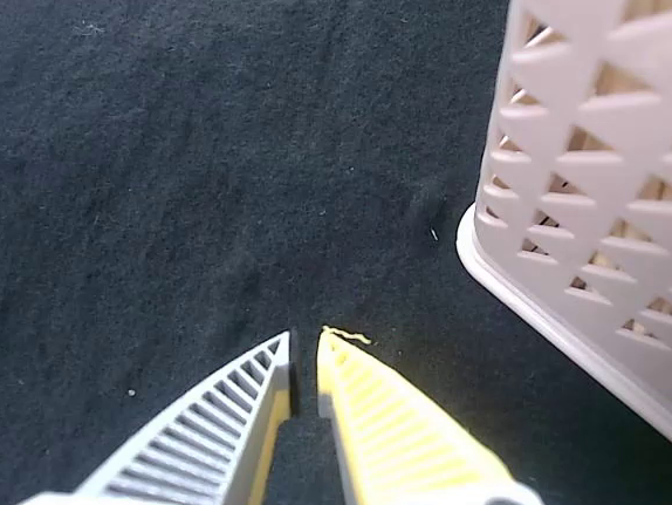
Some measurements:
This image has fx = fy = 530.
the spot at [578, 73] distance from viewpoint ... 0.092 meters.
measured depth of the spot at [574, 46] ... 0.089 meters.
estimated depth of the spot at [567, 123] ... 0.103 meters.
depth separation the spot at [198, 468] to the spot at [137, 130] ... 0.132 meters.
the spot at [658, 486] z-depth ... 0.150 meters.
